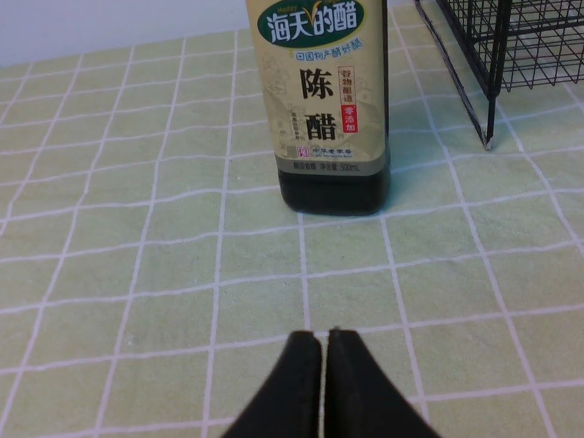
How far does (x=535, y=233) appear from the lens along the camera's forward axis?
31.1cm

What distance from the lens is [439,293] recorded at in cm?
29.0

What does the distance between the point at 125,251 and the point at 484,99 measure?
0.264m

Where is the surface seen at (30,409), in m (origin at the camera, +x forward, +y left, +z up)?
(0.271, 0.121, -0.088)

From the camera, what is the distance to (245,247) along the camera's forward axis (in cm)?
33.3

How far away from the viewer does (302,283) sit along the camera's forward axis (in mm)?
307

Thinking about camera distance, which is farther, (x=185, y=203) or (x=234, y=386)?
(x=185, y=203)

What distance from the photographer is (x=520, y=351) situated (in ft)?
0.854

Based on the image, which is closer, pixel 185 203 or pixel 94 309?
pixel 94 309

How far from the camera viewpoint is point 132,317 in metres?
0.305

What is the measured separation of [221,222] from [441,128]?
0.163 meters

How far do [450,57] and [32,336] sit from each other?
35.5 cm

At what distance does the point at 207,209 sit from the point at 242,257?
5.1 cm

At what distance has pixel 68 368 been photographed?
28.6 cm

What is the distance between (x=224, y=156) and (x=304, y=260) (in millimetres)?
118

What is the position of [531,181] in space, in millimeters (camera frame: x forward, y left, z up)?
(341, -143, 22)

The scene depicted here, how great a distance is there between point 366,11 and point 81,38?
1.213 ft

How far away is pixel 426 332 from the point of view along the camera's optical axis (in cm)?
27.4

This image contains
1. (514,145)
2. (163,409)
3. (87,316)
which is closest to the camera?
(163,409)

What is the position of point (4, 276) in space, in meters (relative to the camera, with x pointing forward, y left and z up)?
(0.340, 0.166, -0.033)

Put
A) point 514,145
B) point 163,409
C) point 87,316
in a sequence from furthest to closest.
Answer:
point 514,145 > point 87,316 > point 163,409

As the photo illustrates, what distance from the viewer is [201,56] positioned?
51.5cm
